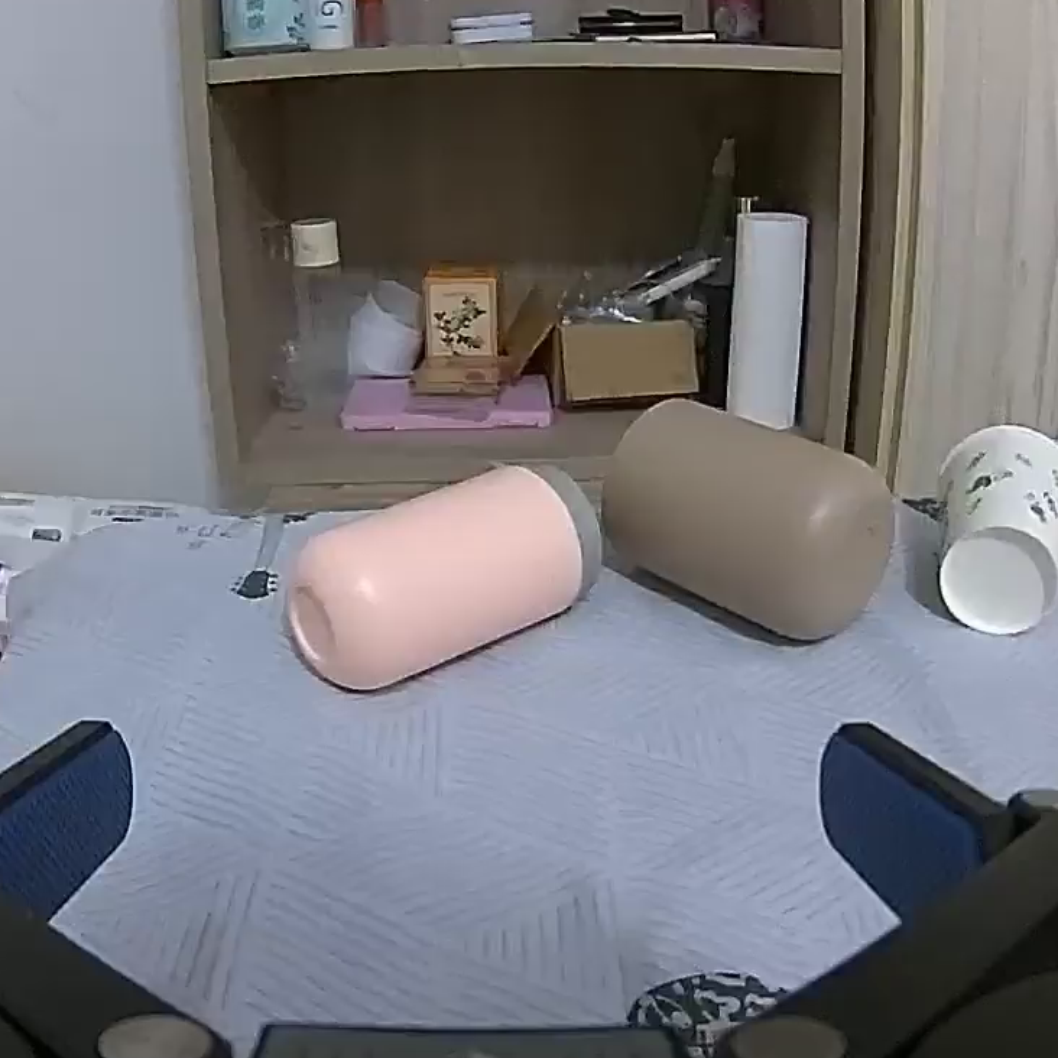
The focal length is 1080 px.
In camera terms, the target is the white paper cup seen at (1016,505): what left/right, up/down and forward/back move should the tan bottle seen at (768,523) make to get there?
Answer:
Right: 112 millimetres; up: 6 millimetres; forward: 7 millimetres
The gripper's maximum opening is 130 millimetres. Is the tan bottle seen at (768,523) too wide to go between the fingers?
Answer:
Nope
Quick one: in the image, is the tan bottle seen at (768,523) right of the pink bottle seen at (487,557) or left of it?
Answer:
Right
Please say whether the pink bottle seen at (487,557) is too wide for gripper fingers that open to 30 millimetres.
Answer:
Yep
